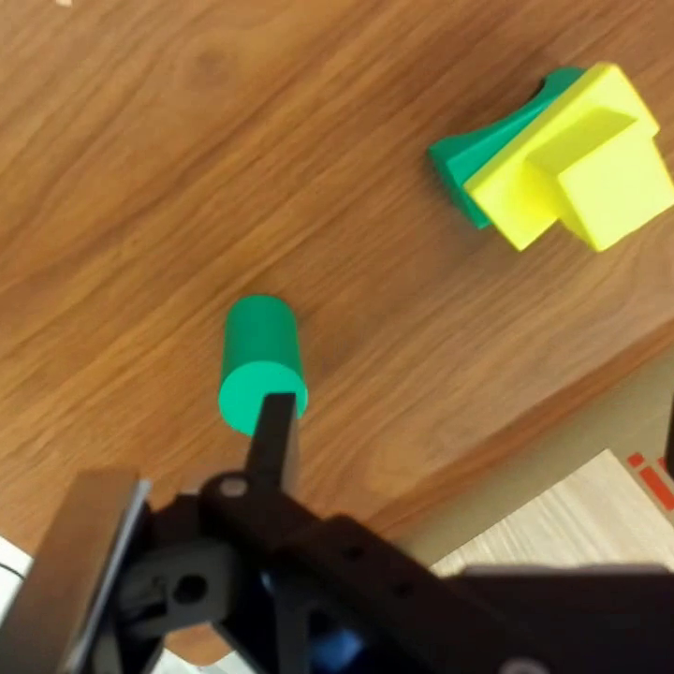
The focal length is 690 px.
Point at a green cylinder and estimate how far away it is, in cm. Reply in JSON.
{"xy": [260, 338], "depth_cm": 24.2}
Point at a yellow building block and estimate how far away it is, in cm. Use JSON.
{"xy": [619, 191], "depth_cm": 20.5}
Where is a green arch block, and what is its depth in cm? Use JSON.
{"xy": [469, 154], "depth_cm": 23.8}
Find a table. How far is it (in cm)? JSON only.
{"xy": [53, 215], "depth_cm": 25.4}
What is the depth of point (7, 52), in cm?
23.1
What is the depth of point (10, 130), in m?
0.240
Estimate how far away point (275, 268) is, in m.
0.274
